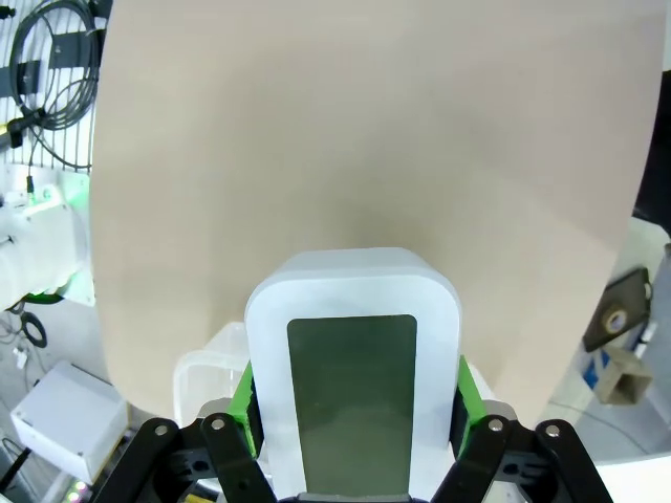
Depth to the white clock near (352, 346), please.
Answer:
Roughly 10.6 cm.
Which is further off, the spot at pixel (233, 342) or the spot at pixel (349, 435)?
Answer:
The spot at pixel (233, 342).
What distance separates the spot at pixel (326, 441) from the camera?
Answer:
Roughly 11.4 cm.
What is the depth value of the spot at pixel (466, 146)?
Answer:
Roughly 32.2 cm.
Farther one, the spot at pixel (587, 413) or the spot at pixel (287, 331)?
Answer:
The spot at pixel (587, 413).
